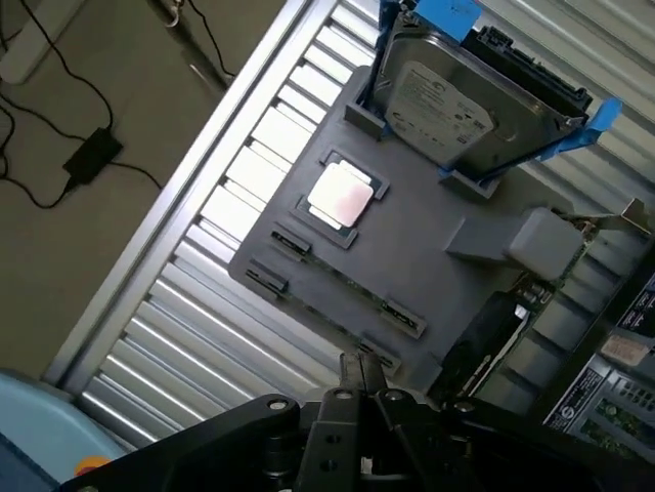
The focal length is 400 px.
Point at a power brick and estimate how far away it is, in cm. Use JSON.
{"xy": [93, 153], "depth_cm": 119.5}
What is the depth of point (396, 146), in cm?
33.0
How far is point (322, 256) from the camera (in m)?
0.334
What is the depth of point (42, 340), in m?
1.240
